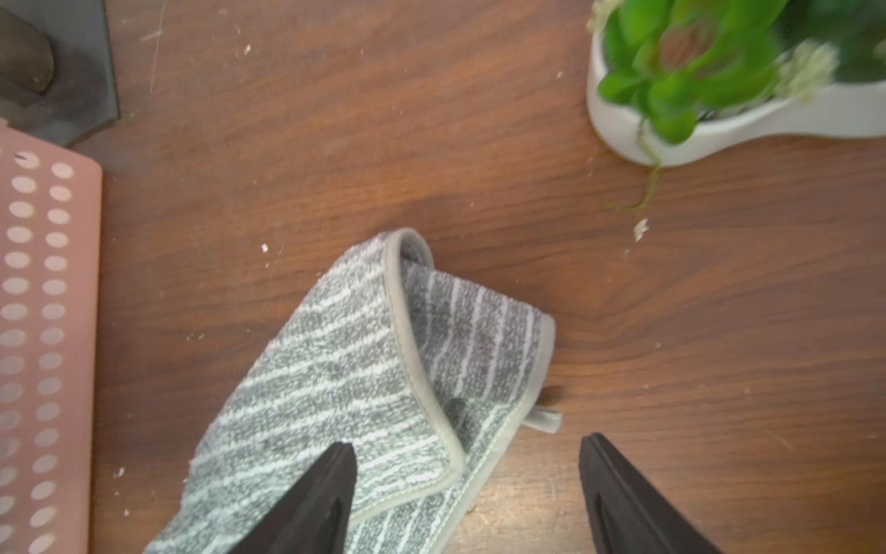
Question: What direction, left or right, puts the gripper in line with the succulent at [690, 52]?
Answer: Right, judging by the image.

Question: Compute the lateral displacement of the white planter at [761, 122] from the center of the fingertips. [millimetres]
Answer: Just about 124 mm right.

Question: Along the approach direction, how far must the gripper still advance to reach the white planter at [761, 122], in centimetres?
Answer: 7.6 cm more.

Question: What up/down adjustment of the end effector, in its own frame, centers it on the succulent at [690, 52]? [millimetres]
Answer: The gripper should go 104 mm up.

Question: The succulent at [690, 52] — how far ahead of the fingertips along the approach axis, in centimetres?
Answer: I'd say 5.9 cm.

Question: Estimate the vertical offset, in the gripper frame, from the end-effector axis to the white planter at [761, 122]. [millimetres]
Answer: Move 85 mm up.

